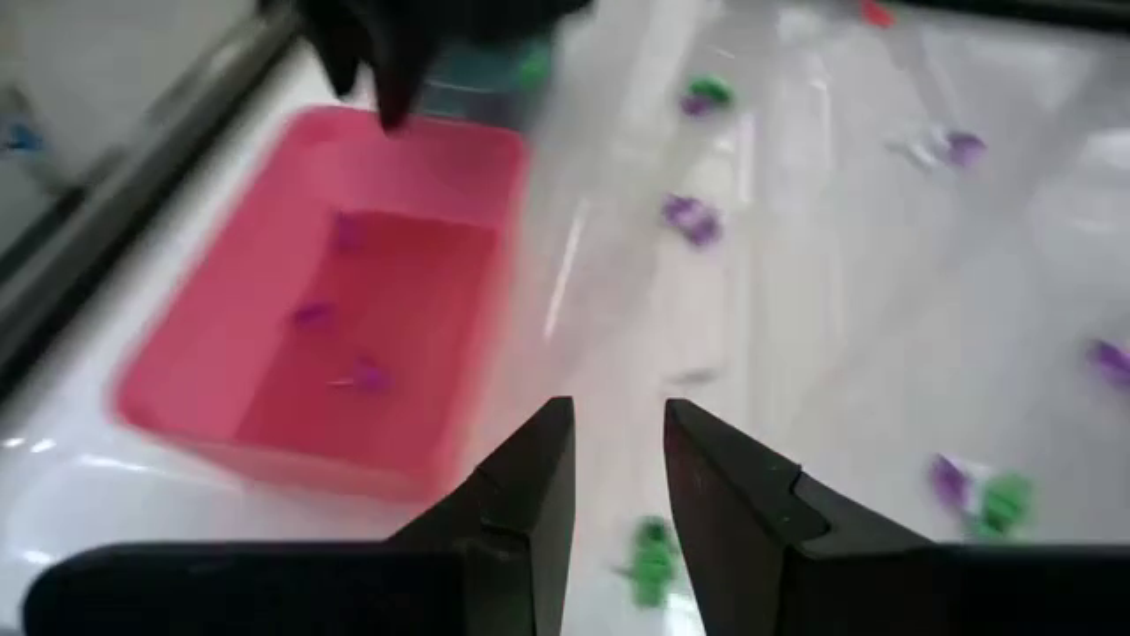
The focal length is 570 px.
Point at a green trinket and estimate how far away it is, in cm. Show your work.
Location: (652, 564)
Edges: (632, 558), (675, 567)
Size in pixels = √((675 - 632)² + (567 - 558)²) = 44 px
Real size ≈ 1.8 cm
Distance = focal length × real size / size in pixels = 570 × 1.8 / 44 = 23.3 cm
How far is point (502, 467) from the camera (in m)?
0.075
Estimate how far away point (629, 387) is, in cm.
29.1
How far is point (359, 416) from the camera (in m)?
0.272
